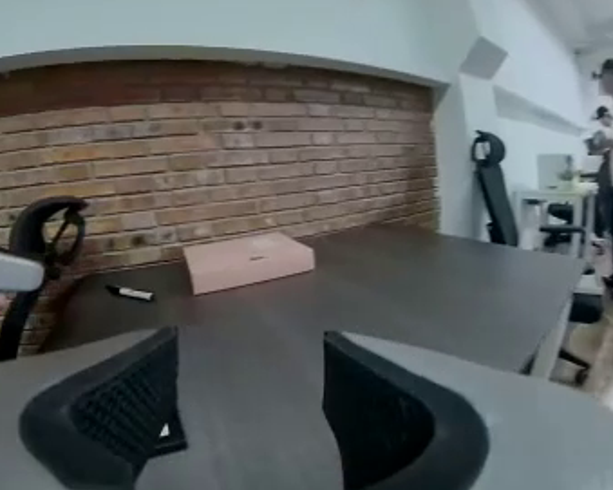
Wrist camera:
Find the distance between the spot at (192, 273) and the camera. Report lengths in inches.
23.0 in.
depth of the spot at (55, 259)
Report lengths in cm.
43.6 cm.
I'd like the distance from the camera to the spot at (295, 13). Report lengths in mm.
738 mm.
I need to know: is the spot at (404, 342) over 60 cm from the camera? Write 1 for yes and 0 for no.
0
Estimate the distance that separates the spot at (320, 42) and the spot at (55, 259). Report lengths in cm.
102.6 cm.
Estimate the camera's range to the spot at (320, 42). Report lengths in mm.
810 mm.
